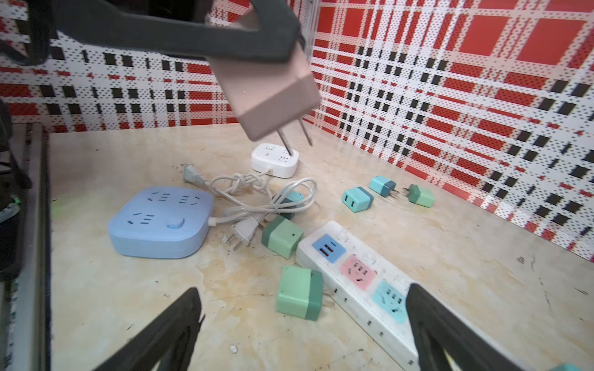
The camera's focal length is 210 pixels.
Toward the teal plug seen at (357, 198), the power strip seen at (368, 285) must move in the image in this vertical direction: up.
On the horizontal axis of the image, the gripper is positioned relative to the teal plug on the left.
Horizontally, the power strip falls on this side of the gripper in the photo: right
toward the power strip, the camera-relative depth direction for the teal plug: closer
